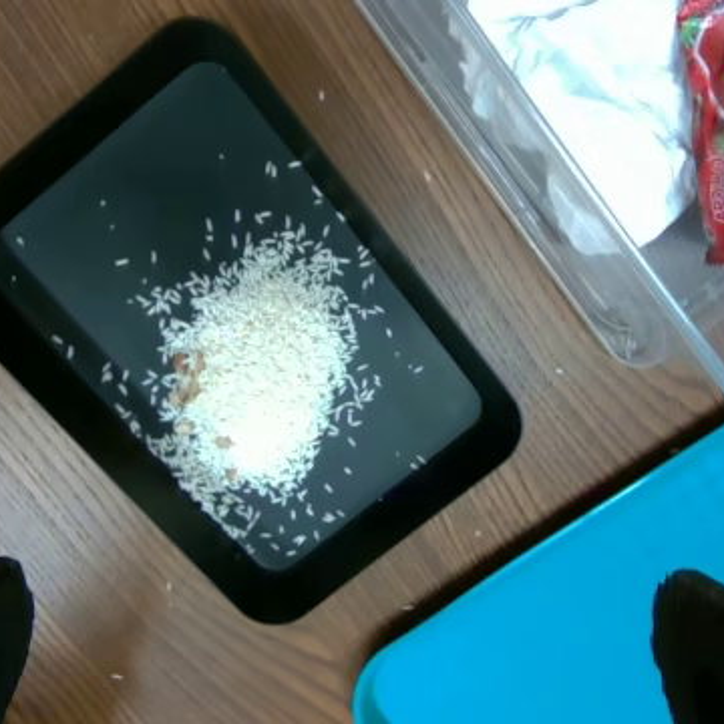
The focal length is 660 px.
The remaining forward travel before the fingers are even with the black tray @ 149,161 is 28.0 cm.
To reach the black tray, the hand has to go left.
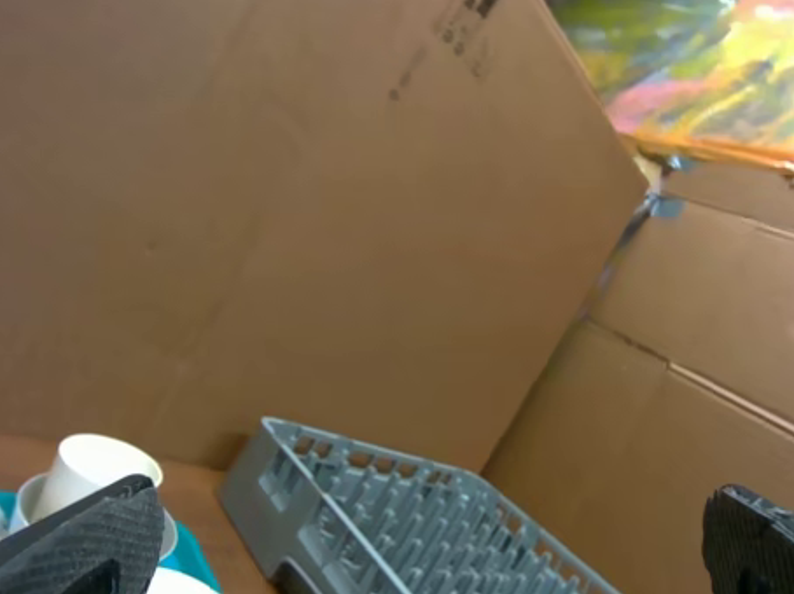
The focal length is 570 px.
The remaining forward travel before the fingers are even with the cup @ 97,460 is 25.7 cm.
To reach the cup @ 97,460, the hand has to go left.
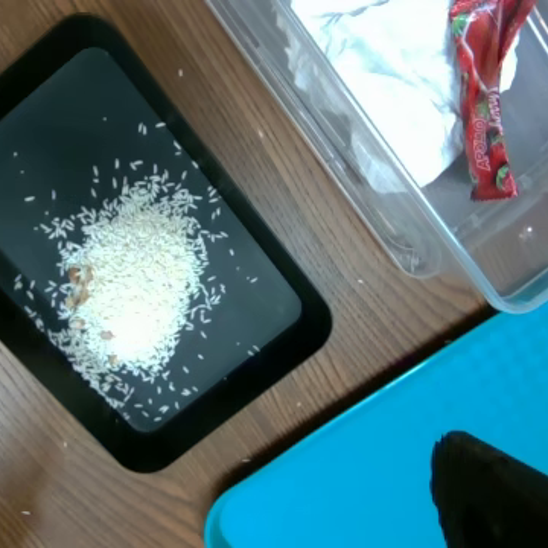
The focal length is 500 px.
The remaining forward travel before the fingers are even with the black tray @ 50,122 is 28.2 cm.
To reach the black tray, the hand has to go left.
